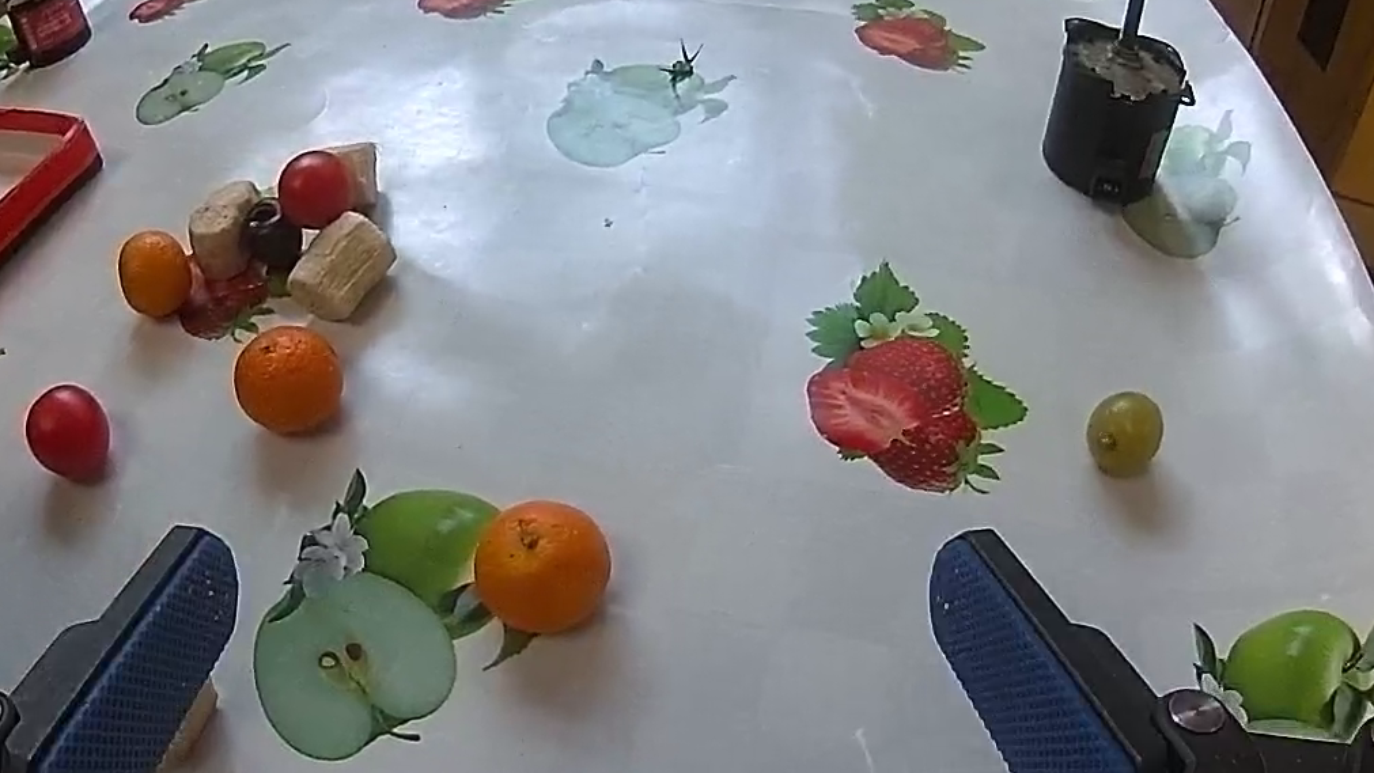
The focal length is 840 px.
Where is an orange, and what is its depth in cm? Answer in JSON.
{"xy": [541, 564], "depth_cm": 20.1}
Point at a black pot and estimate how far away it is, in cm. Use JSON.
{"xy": [1112, 129], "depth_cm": 29.5}
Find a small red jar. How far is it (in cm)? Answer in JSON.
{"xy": [49, 21], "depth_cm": 50.9}
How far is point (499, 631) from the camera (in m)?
0.216
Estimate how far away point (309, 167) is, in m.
0.307
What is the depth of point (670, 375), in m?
0.275
